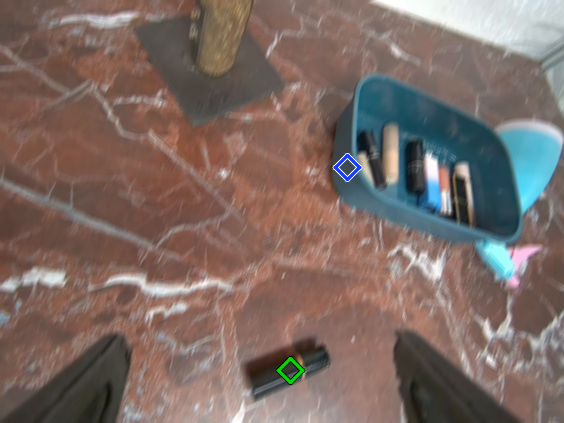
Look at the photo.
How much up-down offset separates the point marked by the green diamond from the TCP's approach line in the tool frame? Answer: down: 158 millimeters
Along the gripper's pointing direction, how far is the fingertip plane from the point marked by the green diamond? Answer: 89 millimeters
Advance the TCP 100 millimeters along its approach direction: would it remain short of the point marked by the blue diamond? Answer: yes
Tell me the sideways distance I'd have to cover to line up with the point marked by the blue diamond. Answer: right: 98 millimeters
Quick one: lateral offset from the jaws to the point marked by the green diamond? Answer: right: 28 millimeters
